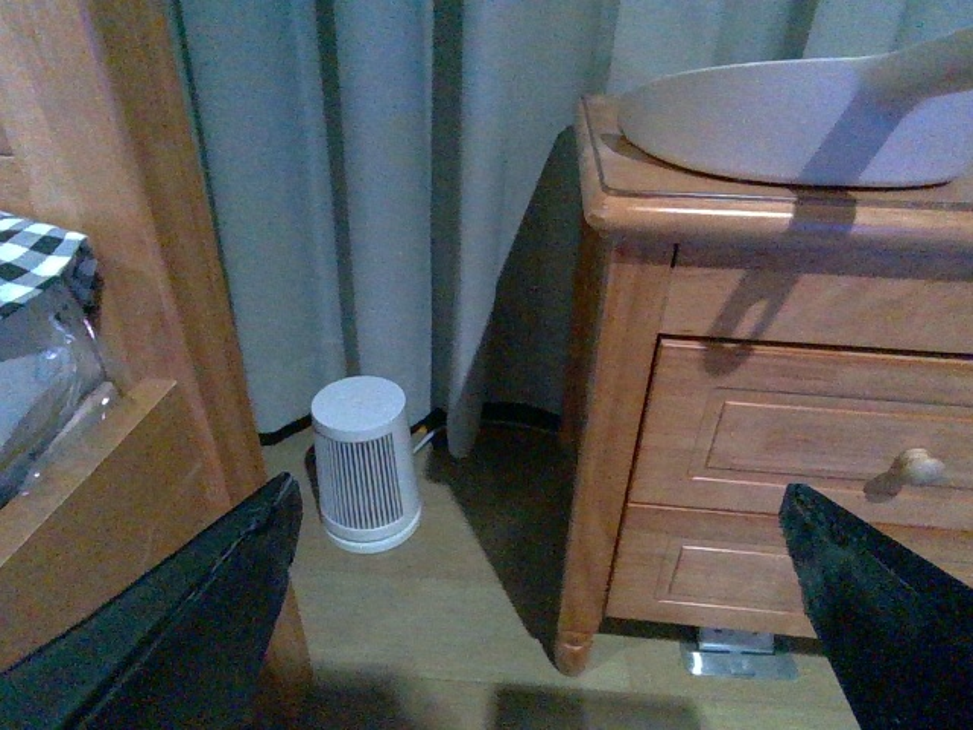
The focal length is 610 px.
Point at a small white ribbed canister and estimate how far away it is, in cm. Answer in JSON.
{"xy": [365, 464], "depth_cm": 73.2}
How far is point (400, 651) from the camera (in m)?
0.656
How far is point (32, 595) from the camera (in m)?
0.260
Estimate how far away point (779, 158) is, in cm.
35.0
